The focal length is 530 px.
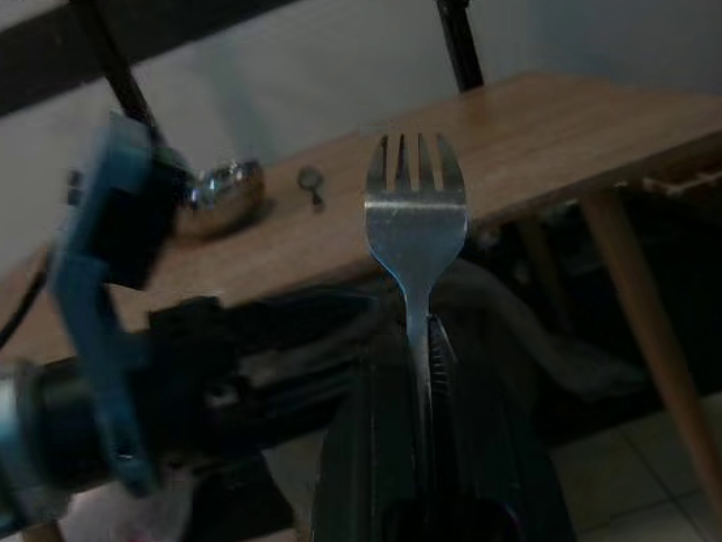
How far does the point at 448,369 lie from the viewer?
86 mm

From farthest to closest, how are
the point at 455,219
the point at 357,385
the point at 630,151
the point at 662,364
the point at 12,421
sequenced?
1. the point at 662,364
2. the point at 630,151
3. the point at 12,421
4. the point at 455,219
5. the point at 357,385

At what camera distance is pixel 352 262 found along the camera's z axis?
49.0 cm

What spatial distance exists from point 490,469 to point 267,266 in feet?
1.647

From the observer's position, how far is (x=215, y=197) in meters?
0.673

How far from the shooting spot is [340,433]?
7.5cm

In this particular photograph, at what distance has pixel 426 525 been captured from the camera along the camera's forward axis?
6.8 centimetres

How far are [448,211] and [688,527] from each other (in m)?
0.966

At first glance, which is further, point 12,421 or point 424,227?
point 12,421

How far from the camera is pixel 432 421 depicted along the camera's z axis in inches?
3.23

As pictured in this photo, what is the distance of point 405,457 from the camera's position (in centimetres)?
6.9

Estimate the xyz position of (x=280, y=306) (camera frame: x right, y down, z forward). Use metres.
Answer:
(-0.030, 0.013, 0.195)

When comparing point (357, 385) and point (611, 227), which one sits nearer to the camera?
point (357, 385)

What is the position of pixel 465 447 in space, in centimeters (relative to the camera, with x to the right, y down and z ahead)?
(1.4, 2.4, 7.1)

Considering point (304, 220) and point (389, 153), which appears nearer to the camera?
point (389, 153)

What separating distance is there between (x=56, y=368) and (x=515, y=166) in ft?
1.553

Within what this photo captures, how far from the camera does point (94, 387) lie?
0.167 meters

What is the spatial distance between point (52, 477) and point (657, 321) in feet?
2.199

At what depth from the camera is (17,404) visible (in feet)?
0.577

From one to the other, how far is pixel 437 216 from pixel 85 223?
3.93 inches

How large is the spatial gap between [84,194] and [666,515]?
3.292ft

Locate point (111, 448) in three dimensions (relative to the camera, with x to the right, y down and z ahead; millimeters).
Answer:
(-84, 60, 176)

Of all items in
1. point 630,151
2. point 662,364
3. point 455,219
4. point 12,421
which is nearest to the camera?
point 455,219
